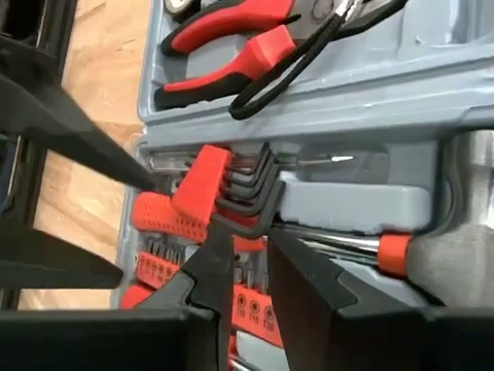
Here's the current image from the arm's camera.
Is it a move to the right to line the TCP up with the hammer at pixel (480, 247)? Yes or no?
Yes.
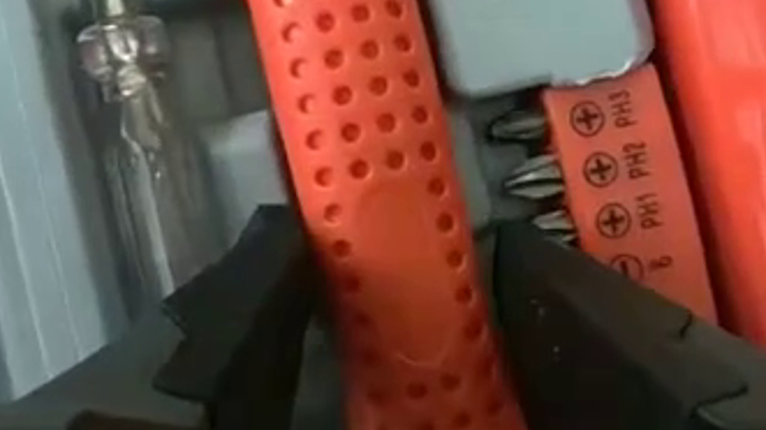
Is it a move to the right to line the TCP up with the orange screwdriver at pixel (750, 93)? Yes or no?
Yes.
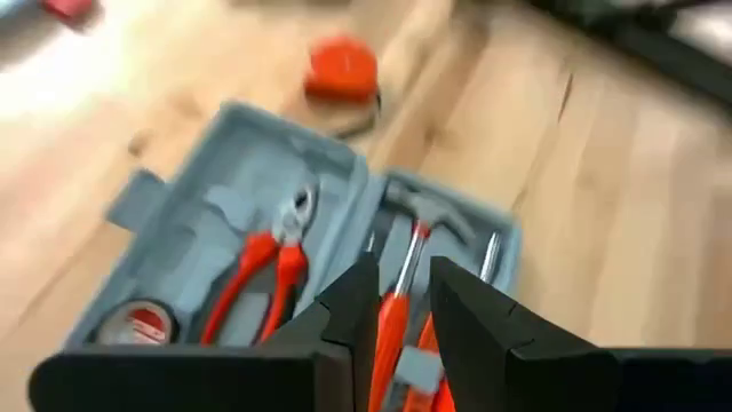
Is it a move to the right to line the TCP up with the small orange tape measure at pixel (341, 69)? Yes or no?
No.
